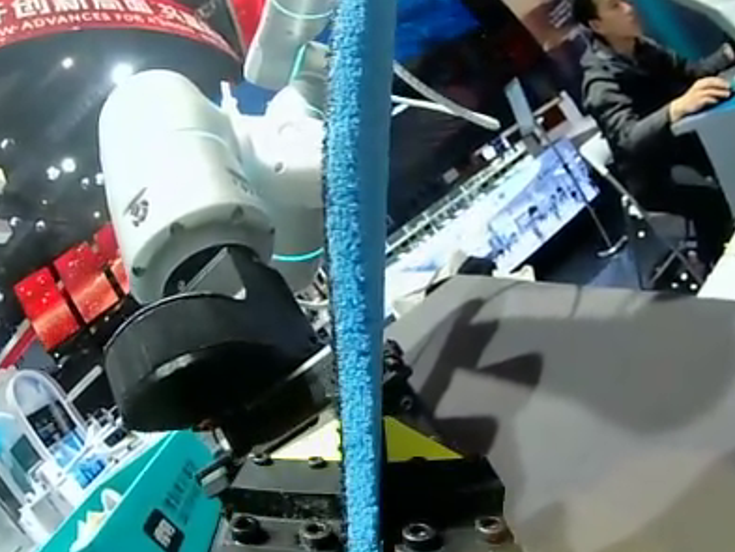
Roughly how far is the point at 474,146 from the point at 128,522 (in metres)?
2.618

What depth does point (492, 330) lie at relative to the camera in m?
0.522

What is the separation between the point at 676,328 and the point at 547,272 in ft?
7.696

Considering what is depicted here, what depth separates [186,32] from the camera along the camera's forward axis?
3.630 meters

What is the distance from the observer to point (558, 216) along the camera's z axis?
2.321 m

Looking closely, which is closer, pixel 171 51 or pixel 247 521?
pixel 247 521

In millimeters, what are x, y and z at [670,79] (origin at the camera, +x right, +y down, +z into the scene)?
(1026, -677, 931)

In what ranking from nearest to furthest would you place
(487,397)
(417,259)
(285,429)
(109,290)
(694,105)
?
(285,429), (487,397), (694,105), (417,259), (109,290)

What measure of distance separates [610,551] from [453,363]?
370 millimetres

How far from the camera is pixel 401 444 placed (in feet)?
0.306

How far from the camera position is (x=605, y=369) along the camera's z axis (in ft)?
0.947

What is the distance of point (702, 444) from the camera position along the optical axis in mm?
155

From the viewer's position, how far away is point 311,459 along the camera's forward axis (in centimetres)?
8.5

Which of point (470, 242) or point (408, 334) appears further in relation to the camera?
point (470, 242)

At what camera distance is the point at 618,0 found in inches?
33.63

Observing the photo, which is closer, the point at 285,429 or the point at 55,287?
the point at 285,429

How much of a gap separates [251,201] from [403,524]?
0.611 ft

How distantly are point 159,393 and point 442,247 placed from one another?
7.544 feet

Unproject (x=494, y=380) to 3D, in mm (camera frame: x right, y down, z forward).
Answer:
(137, 114, 405)

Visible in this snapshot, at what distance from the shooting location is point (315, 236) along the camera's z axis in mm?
330

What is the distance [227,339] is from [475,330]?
18.96 inches

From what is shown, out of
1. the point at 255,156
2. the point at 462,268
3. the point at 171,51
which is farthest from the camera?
the point at 171,51

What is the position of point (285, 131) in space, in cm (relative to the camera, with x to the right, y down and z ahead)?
(-6.6, -11.4, 29.6)
